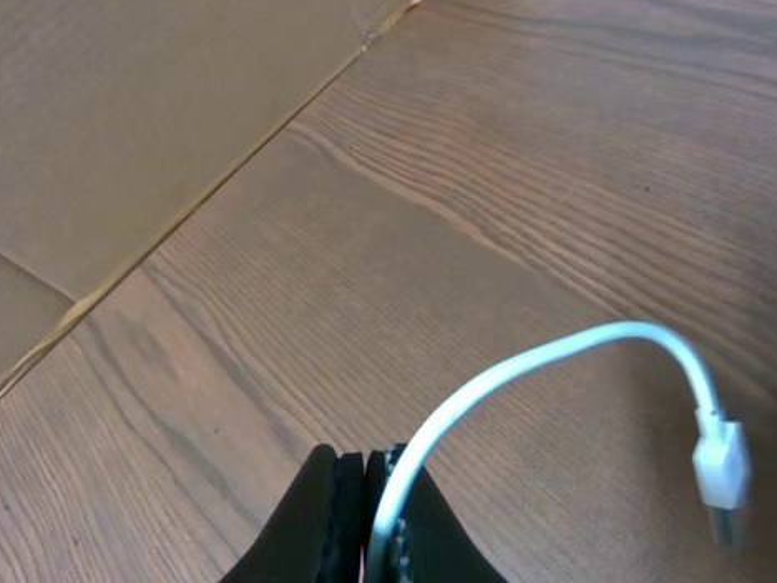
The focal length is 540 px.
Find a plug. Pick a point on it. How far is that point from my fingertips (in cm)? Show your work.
Where the fingertips would meet: at (359, 475), depth ≈ 9.5 cm
Plug: at (734, 480), depth ≈ 25.8 cm
Ahead = object depth - fingertip depth = 25.8 - 9.5 = 16.3 cm
Right of the fingertips ≈ 18.0 cm
Down from the fingertips ≈ 6.1 cm
Total distance = √(ahead² + right² + down²) = √(16.3² + 18.0² + 6.1²) = 25.0 cm
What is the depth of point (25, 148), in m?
0.397
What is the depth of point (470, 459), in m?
0.310
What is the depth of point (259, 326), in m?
0.414
